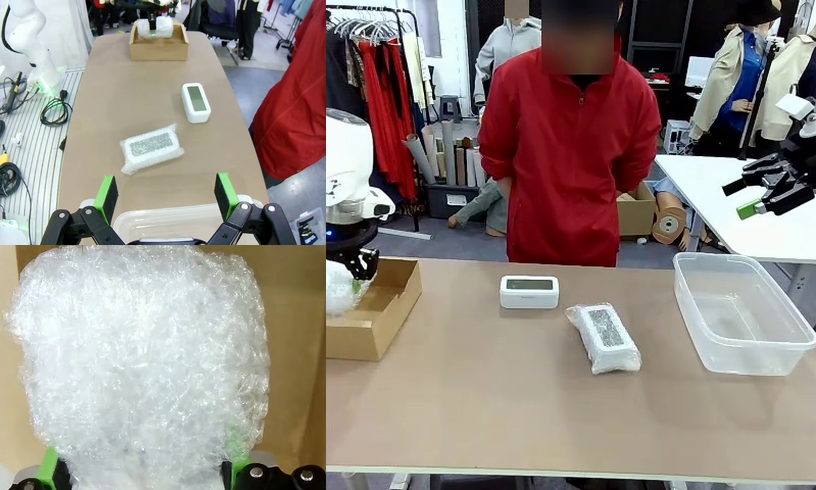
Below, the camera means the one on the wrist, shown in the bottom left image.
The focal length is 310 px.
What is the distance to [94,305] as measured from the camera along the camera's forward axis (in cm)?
8.9

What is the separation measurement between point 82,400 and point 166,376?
0.092 ft

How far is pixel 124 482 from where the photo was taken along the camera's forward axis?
122 mm

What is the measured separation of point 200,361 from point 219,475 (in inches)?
2.09

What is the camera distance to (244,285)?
0.336 ft

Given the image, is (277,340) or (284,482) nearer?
(284,482)

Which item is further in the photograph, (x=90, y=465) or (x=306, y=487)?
(x=90, y=465)

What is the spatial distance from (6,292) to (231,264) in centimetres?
12.5

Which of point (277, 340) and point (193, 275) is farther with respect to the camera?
point (277, 340)

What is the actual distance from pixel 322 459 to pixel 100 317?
0.186m

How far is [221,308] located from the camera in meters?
0.096

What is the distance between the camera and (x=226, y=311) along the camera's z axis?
3.80 inches

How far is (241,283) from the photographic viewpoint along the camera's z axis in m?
0.102

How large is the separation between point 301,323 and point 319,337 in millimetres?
19

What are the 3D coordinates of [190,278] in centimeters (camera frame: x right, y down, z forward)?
(0.8, -2.7, 9.2)

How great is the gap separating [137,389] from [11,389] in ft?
0.423

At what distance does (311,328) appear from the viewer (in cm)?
21.3

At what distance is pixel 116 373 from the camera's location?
9.5 cm

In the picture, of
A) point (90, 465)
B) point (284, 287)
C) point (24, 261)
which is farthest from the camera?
point (284, 287)

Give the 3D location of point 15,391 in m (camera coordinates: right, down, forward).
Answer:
(-0.095, 0.017, 0.188)

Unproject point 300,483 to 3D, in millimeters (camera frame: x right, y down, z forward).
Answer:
(47, 40, 96)

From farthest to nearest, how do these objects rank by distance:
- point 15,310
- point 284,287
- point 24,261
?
point 284,287 > point 24,261 > point 15,310

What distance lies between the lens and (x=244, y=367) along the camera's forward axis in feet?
0.341
